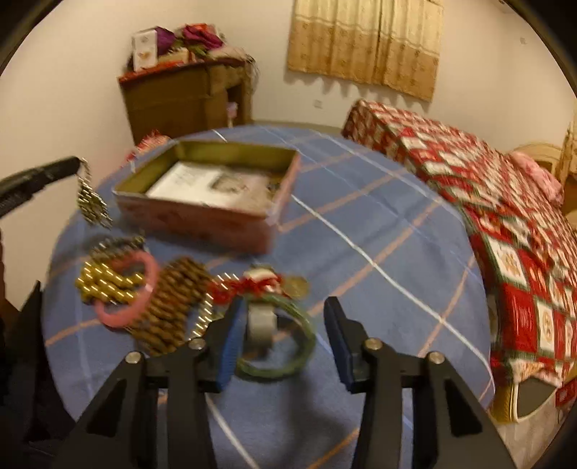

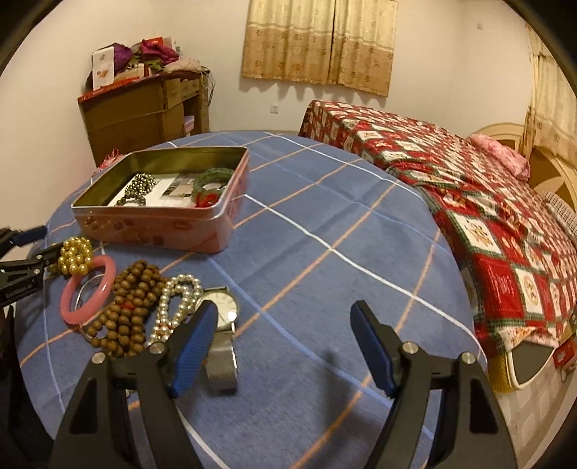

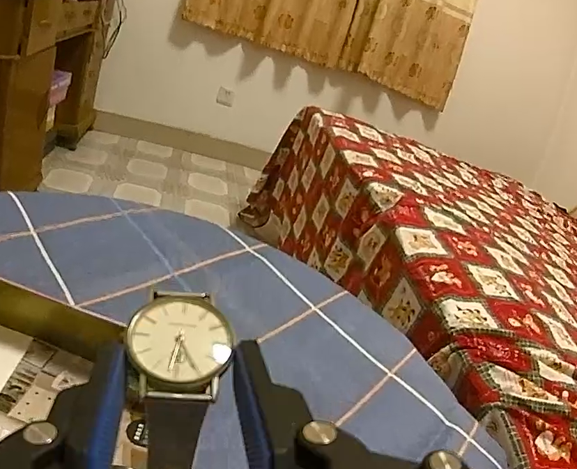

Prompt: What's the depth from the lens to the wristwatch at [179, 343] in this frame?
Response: Looks like 12 cm.

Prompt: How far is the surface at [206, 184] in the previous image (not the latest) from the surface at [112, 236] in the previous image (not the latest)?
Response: Somewhere around 15 cm.

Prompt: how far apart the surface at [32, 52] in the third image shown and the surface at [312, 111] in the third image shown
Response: Straight line: 88 cm.

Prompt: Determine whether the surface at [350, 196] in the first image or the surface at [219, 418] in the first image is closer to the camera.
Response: the surface at [219, 418] in the first image

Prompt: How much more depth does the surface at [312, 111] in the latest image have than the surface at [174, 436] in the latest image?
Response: Around 124 cm, I think.

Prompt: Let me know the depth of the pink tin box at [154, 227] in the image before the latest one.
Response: I'd estimate 18 cm.

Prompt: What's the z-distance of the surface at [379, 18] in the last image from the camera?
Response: I'd say 199 cm.

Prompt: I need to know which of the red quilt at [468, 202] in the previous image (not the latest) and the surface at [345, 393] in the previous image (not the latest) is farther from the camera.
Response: The red quilt at [468, 202] in the previous image (not the latest) is more distant.

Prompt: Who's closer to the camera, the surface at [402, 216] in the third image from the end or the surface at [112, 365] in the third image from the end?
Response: The surface at [112, 365] in the third image from the end, by the look of it.

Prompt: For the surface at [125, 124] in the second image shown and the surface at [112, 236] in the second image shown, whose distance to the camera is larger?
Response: My answer is the surface at [125, 124] in the second image shown.

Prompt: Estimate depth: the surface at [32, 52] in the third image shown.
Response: 94 cm, roughly.

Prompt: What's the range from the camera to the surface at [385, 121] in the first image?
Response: Close to 74 cm.

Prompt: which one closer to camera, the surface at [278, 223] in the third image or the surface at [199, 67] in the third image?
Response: The surface at [278, 223] in the third image sits closer.

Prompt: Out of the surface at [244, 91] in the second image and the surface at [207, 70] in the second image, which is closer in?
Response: The surface at [207, 70] in the second image is nearer.

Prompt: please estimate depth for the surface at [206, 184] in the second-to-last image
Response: That's 28 cm.

